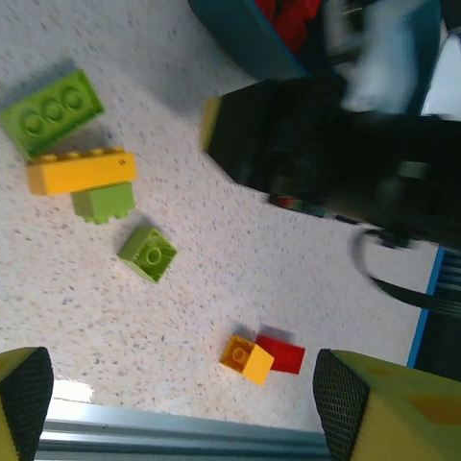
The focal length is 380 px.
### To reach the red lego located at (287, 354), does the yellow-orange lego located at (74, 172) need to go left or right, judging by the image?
right

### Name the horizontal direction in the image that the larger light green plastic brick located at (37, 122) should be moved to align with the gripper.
right

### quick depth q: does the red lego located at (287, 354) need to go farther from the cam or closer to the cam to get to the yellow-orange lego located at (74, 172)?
closer

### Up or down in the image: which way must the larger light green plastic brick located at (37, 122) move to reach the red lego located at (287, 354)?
down

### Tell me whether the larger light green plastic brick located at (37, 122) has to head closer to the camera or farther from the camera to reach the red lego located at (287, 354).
farther

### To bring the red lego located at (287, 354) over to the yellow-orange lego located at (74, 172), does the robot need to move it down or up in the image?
up

